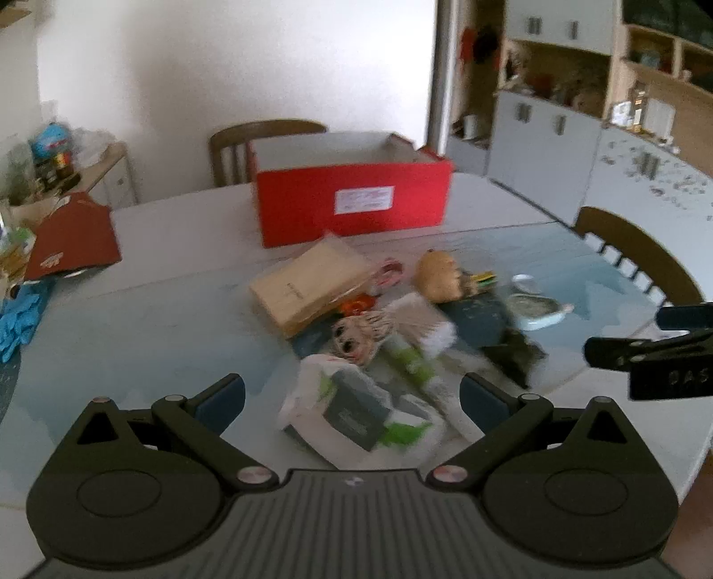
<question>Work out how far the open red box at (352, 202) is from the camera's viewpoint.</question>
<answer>~44 cm</answer>
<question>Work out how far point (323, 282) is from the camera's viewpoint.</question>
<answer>~33 cm</answer>
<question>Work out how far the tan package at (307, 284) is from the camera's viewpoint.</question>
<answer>~33 cm</answer>
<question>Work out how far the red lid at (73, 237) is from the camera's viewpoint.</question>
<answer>~39 cm</answer>
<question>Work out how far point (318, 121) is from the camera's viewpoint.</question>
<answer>~122 cm</answer>
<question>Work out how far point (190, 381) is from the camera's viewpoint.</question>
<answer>~27 cm</answer>
